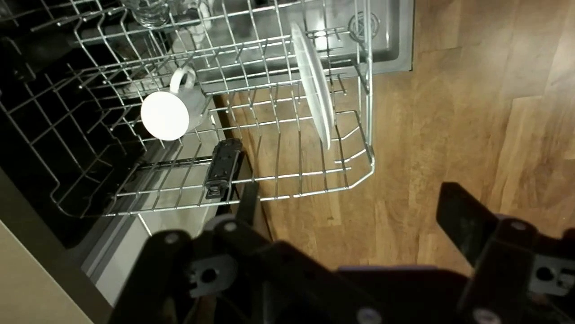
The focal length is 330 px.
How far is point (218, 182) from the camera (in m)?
0.578
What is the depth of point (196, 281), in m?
0.113
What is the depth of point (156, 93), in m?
0.532
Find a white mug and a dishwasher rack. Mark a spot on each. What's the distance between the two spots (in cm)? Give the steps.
White mug: pixel (174, 111), depth ~ 53.9 cm
Dishwasher rack: pixel (118, 172), depth ~ 65.7 cm
Gap across the image ~ 18.4 cm
Depth gap = 65.7 - 53.9 = 11.8 cm
Distance = sqrt(gap across the image**2 + depth gap**2) = sqrt(18.4**2 + 11.8**2) = 21.9 cm
